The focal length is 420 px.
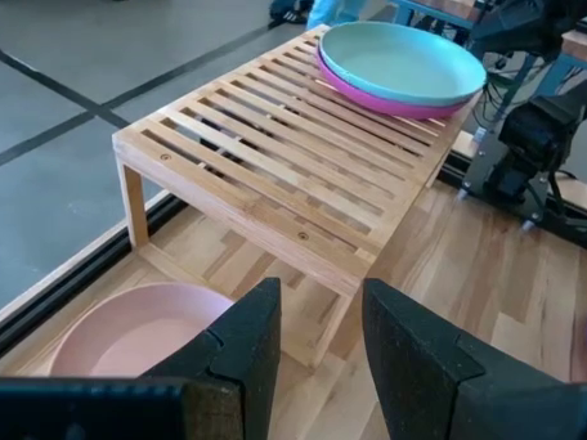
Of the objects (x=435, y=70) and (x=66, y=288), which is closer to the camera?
(x=66, y=288)

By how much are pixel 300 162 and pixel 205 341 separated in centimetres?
32.5

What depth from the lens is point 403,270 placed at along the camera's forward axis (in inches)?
21.36

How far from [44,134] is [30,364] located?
6.048 feet

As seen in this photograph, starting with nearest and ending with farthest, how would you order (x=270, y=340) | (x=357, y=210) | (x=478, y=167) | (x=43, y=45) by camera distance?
(x=270, y=340), (x=357, y=210), (x=478, y=167), (x=43, y=45)

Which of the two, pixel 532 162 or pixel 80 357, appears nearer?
pixel 80 357

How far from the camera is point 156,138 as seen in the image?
0.382m

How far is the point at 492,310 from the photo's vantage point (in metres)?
0.520

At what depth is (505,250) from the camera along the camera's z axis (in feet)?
1.973

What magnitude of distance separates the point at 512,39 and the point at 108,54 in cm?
253.3

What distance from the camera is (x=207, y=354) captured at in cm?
6.4

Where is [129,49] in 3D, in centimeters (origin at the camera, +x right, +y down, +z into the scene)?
(-102.0, -105.8, 257.6)

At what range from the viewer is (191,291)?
0.438 metres

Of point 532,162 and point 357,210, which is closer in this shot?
point 357,210

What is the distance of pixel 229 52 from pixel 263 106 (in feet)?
8.376

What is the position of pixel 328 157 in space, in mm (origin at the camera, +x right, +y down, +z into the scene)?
(33, -59, 398)

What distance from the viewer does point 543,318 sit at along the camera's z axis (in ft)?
1.722

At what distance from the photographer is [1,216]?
1.537 metres

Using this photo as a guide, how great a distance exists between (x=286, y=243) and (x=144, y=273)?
225 millimetres

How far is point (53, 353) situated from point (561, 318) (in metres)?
0.589

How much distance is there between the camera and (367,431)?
1.291 ft

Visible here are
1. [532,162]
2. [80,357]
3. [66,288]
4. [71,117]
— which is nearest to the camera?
[80,357]

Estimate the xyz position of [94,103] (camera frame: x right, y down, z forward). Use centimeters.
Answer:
(-102.1, -59.7, 212.5)
